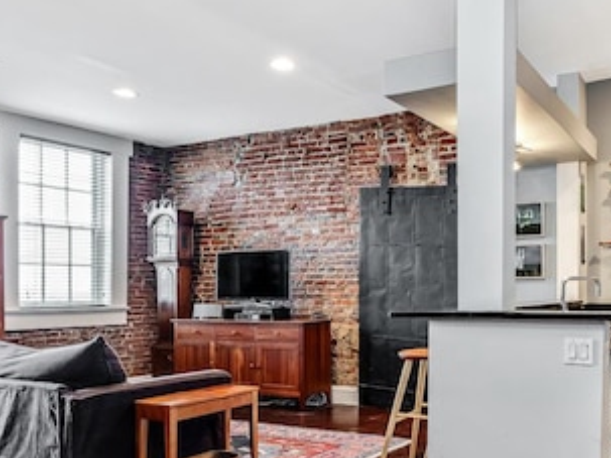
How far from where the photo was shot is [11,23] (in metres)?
4.63

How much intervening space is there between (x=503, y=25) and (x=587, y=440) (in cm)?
185

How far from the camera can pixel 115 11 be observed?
436 cm

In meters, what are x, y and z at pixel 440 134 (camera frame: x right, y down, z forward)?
(1.32, -0.91, 6.10)

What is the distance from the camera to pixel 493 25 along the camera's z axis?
2.85 metres

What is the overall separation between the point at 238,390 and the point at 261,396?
2.87 meters

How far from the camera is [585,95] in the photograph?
200 inches

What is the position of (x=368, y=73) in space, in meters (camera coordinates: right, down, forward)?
(0.53, -1.23, 5.22)

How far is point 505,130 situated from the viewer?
2770mm

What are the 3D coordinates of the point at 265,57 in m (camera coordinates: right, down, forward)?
(-0.26, -1.27, 5.04)

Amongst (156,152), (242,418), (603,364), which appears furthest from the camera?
(156,152)

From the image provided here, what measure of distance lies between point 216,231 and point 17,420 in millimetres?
4427

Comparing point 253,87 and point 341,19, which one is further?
point 253,87

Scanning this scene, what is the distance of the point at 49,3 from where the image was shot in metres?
4.30

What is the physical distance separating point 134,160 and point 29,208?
1329 millimetres

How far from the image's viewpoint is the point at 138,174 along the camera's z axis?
790cm

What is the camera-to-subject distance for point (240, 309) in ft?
23.7

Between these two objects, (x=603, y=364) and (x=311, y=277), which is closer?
(x=603, y=364)

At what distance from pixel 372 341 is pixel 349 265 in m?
0.84

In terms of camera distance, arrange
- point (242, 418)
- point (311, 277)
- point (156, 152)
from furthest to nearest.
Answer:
point (156, 152)
point (311, 277)
point (242, 418)

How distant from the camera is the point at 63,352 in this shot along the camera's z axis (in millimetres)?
3377

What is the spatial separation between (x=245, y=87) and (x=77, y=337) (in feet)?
10.5

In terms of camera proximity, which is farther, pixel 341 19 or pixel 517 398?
pixel 341 19
